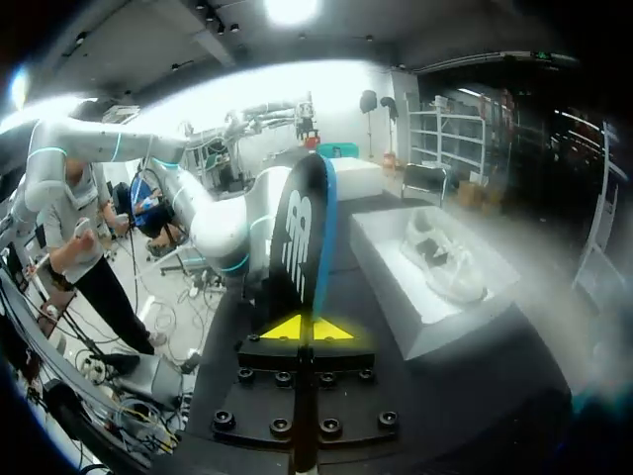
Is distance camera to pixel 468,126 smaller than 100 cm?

No

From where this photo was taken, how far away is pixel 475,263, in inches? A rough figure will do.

Around 14 in

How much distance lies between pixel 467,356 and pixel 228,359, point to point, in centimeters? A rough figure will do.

Around 43 cm

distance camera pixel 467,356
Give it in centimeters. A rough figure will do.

Around 25 cm

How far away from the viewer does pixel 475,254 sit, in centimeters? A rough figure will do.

Around 40 cm

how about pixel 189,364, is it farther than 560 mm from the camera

Yes

